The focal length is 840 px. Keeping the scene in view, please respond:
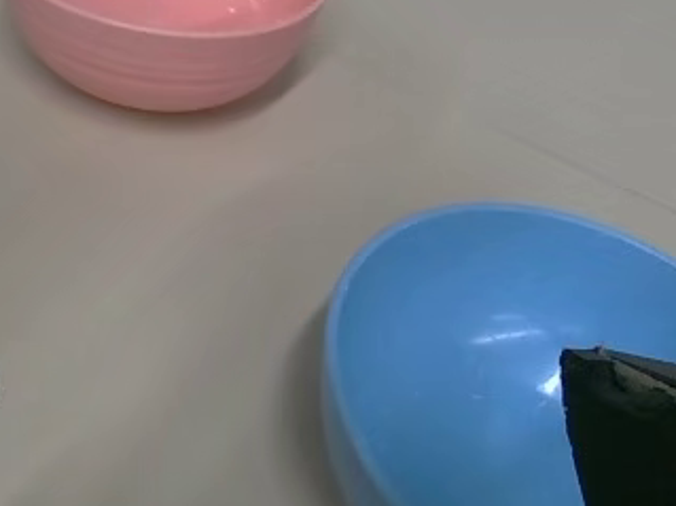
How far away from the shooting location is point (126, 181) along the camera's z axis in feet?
0.991

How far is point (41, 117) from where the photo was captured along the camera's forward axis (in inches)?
12.35

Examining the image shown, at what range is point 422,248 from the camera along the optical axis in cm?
25.2

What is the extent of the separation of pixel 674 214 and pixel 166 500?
264 mm

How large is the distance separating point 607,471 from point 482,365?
0.571ft

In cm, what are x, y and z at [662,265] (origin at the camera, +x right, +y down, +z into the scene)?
(9.6, 0.4, 26.9)

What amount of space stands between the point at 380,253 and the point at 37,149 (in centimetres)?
14.4

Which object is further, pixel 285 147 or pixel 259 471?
pixel 285 147

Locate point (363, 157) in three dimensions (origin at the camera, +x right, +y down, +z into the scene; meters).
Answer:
(0.009, -0.039, 0.351)

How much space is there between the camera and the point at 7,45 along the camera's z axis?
0.339 metres

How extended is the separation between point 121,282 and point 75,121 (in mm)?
84

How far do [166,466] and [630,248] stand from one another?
0.155m

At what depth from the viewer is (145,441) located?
0.758 feet

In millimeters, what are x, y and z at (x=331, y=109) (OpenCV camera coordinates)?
(-4, -62, 369)

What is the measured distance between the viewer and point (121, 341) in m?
0.252

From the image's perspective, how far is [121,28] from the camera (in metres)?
0.276

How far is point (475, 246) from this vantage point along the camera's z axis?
10.33 inches

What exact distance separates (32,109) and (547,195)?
0.215m

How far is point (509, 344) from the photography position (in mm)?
271
